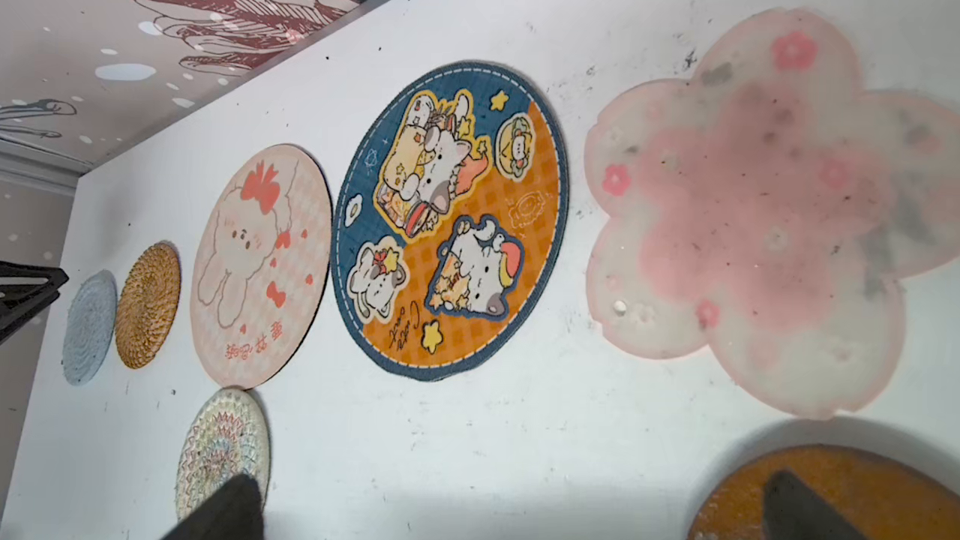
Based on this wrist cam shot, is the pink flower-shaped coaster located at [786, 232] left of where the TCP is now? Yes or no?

No.

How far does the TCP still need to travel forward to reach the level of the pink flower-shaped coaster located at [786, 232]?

About 11.6cm.

